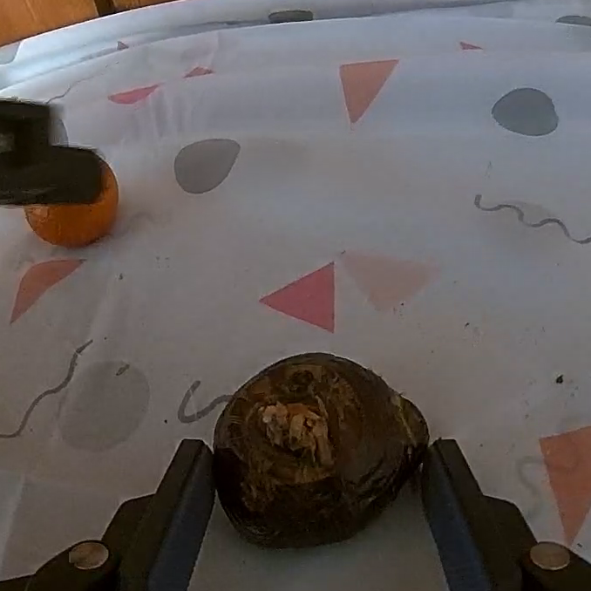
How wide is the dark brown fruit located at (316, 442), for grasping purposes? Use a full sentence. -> To grasp the dark brown fruit located at (316, 442), the gripper must open about 3.9 cm.
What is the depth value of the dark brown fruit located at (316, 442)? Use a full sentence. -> In this image, the depth of the dark brown fruit located at (316, 442) is roughly 10.2 cm.
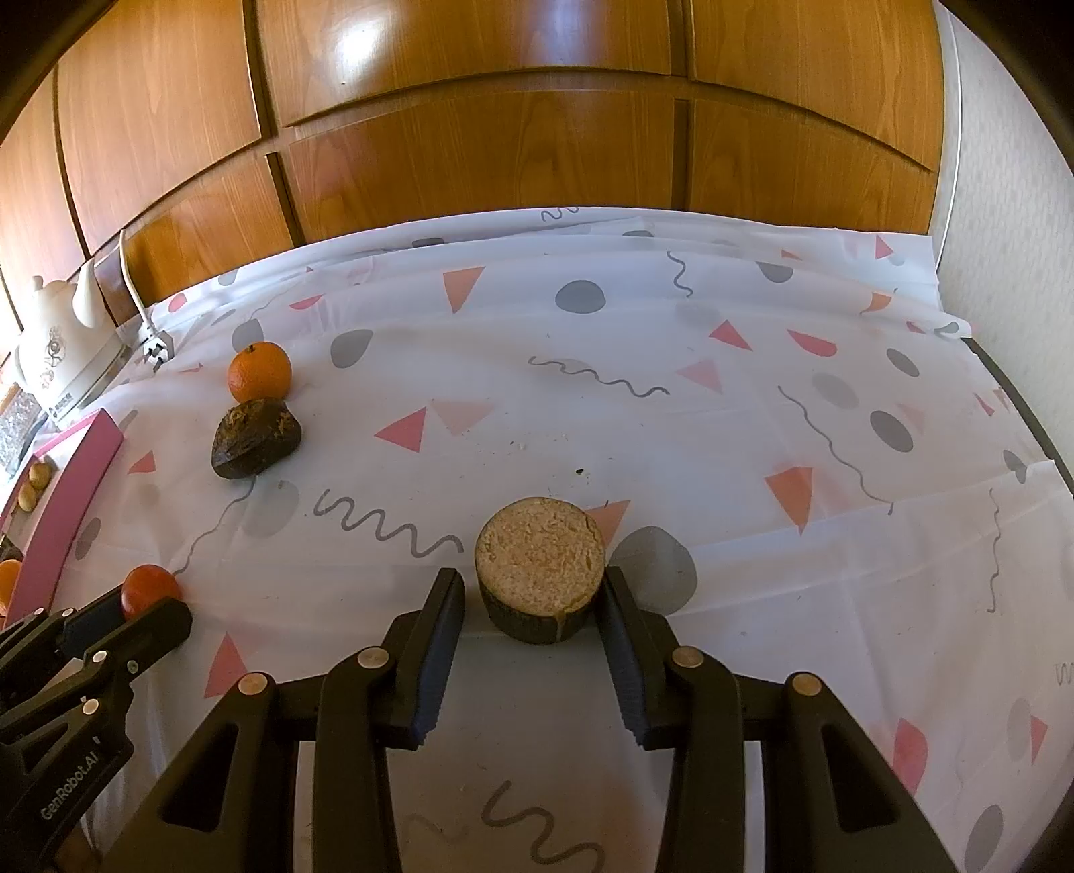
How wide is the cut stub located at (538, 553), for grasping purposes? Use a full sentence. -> To grasp the cut stub located at (538, 553), the gripper must open about 3.2 cm.
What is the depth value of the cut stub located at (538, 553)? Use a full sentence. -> In this image, the depth of the cut stub located at (538, 553) is roughly 10.5 cm.
